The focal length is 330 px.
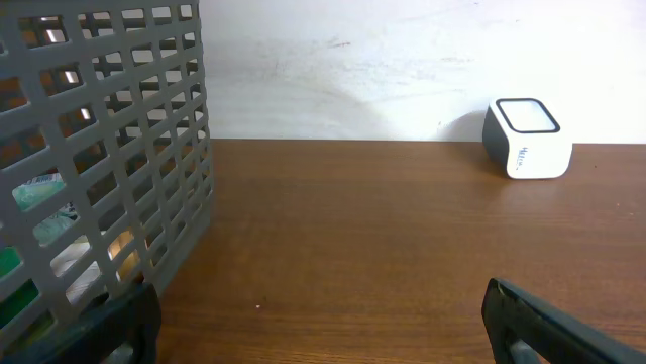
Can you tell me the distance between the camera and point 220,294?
31.5 cm

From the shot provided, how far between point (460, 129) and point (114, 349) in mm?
621

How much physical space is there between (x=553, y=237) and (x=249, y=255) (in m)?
0.348

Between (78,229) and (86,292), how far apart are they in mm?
41

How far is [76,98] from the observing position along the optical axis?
171 mm

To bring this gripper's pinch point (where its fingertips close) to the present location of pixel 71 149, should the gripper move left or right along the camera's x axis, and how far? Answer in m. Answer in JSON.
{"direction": "left", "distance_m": 0.132}

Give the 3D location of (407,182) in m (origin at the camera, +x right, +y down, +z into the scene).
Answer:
(0.123, -0.001, 0.489)

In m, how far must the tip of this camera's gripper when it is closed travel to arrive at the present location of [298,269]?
0.254

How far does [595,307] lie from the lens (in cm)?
29.1

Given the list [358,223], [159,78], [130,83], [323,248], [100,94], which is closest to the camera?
[100,94]

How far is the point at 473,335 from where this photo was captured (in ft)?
0.891

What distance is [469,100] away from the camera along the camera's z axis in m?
0.575

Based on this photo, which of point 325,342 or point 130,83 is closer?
point 130,83

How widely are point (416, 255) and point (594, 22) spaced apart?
1.542 ft

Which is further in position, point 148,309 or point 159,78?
point 159,78

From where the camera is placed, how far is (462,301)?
300 mm

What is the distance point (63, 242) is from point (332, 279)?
224 mm

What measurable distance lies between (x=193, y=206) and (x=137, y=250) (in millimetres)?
105

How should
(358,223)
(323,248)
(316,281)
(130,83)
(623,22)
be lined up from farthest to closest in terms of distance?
1. (623,22)
2. (358,223)
3. (323,248)
4. (316,281)
5. (130,83)

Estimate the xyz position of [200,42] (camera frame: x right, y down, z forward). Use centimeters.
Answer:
(-11.4, -12.8, 29.8)

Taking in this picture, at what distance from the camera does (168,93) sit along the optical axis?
0.850 feet

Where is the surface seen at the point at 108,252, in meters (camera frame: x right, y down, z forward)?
(-0.141, 0.045, 0.212)

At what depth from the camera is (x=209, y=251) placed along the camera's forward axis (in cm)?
36.8

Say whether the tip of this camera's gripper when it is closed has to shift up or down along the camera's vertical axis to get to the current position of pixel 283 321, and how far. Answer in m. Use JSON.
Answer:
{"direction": "down", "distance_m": 0.088}

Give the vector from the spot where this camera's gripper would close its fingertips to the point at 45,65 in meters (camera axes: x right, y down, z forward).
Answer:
(-0.130, -0.089, 0.057)

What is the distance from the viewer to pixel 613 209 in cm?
41.6

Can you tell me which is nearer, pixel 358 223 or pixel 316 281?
pixel 316 281
